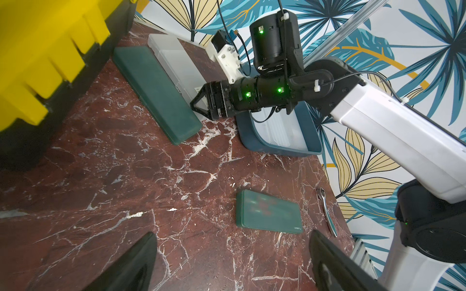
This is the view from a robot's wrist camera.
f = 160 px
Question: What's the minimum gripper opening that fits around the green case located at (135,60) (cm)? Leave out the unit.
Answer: 7.4

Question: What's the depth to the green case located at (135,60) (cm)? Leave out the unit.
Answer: 30.9

